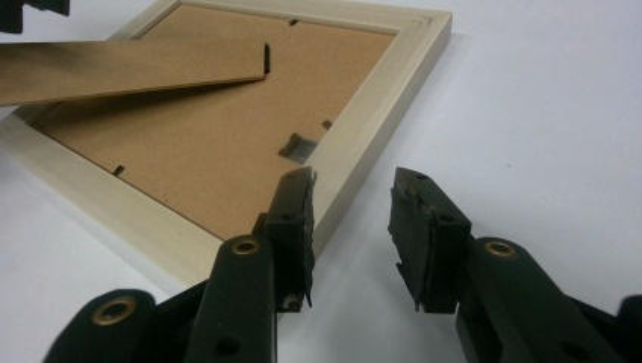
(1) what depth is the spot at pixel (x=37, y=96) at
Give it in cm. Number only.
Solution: 17.7
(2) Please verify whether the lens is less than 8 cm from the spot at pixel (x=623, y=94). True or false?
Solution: False.
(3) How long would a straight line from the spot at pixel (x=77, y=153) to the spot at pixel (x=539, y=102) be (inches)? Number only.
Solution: 10.2
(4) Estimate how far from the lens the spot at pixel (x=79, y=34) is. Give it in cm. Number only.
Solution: 32.9
